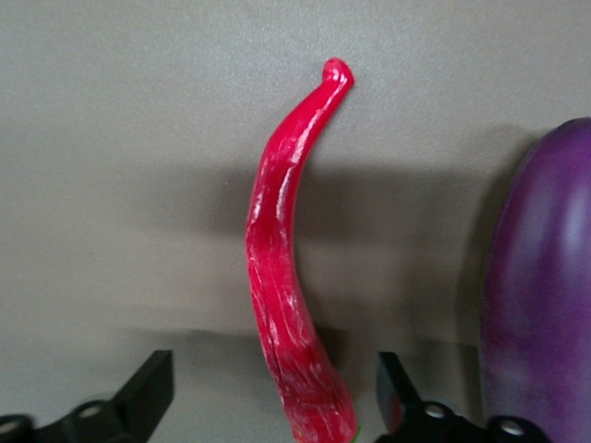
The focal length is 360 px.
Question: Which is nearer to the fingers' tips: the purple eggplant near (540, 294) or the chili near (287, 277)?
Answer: the chili

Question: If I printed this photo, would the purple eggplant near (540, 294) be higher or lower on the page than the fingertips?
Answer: higher

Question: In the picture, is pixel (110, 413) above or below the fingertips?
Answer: below

